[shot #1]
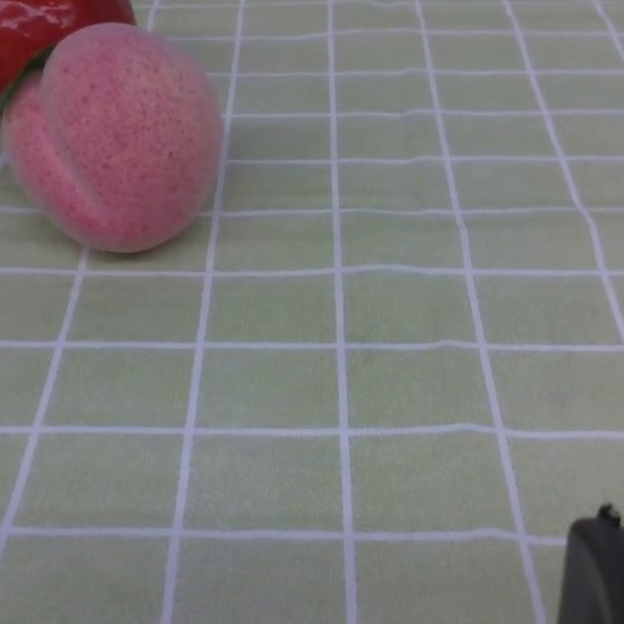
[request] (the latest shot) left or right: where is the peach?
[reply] left
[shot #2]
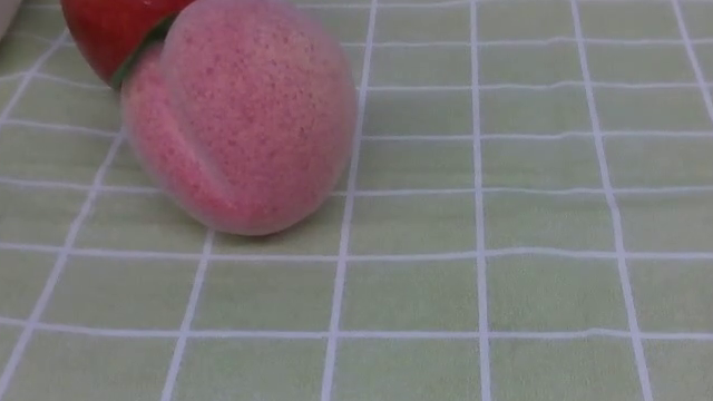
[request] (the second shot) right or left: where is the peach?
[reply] left
